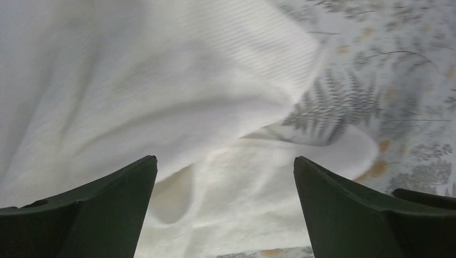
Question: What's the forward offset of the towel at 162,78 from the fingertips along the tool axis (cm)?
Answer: Approximately 10.6 centimetres.

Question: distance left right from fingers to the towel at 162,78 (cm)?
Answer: Best guess: 6.4 centimetres left.

